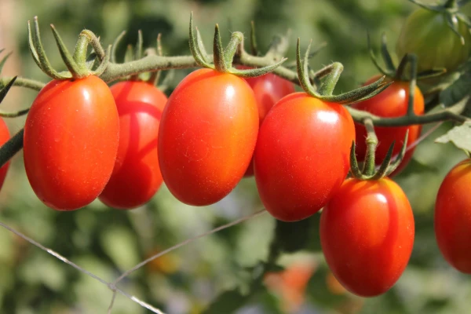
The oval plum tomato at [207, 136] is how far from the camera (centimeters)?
28.6 cm
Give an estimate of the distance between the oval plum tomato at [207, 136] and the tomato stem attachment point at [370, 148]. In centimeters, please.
5.9 cm
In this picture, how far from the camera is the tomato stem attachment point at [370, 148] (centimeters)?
30.9 cm
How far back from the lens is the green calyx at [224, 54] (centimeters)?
29.2 cm
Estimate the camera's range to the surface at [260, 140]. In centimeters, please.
30.1 cm
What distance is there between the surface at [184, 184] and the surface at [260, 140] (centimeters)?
3.0 cm
